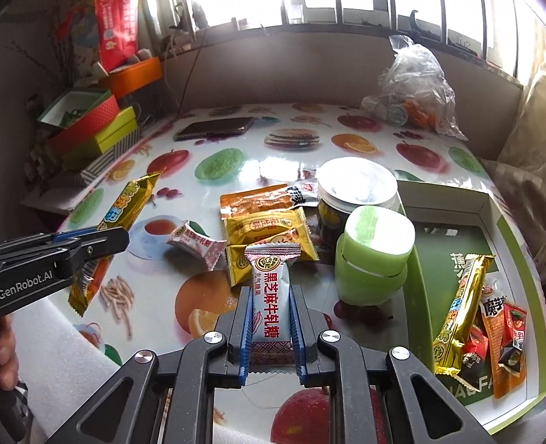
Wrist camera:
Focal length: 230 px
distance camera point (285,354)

9 centimetres.

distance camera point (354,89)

49 centimetres.

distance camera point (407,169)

29 centimetres.

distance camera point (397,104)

38 centimetres.

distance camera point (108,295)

19 centimetres.

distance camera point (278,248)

13 centimetres.

